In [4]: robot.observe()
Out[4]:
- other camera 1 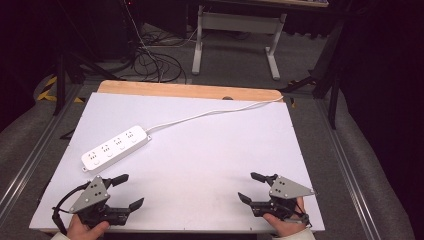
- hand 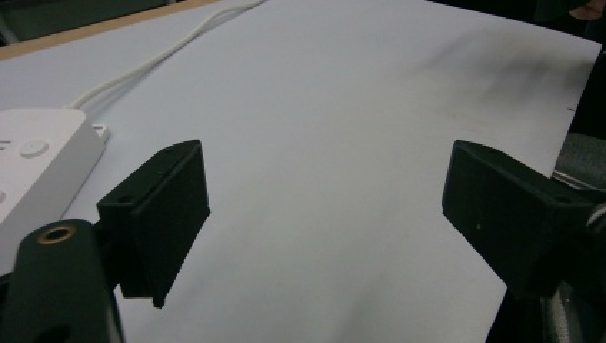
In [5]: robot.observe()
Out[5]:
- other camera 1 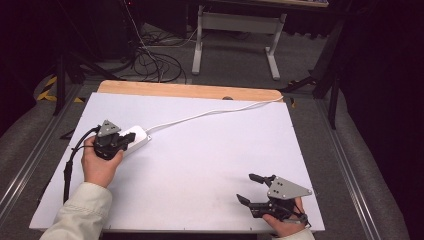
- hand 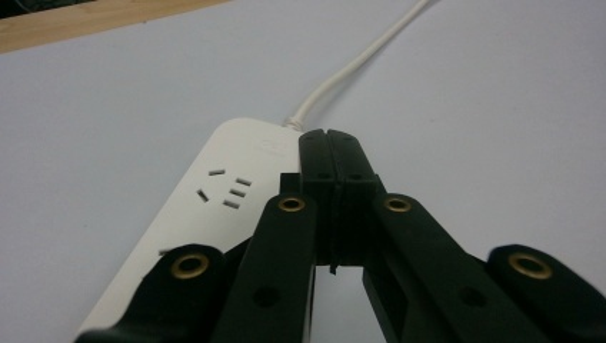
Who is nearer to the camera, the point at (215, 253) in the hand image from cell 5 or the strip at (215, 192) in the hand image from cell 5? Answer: point at (215, 253) in the hand image from cell 5
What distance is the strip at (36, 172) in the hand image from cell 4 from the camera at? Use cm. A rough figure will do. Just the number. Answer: 18
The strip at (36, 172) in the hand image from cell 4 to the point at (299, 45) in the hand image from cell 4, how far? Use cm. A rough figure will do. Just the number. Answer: 30
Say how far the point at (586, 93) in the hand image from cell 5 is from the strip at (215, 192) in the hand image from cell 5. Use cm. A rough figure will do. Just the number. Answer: 28
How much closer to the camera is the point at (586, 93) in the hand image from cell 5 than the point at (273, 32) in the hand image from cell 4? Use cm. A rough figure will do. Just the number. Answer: 18
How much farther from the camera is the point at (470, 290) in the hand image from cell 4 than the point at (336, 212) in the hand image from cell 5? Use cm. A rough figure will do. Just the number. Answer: 9
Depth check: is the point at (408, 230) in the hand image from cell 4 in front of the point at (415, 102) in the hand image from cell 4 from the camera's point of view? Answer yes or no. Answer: Yes
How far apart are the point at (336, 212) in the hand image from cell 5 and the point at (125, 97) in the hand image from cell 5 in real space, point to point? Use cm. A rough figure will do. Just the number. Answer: 20
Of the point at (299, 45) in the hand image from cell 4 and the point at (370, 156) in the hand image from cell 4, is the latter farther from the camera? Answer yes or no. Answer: No
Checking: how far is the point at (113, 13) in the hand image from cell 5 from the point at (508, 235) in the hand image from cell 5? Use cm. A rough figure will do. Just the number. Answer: 36
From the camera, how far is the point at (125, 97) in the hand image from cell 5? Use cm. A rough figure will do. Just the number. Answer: 22
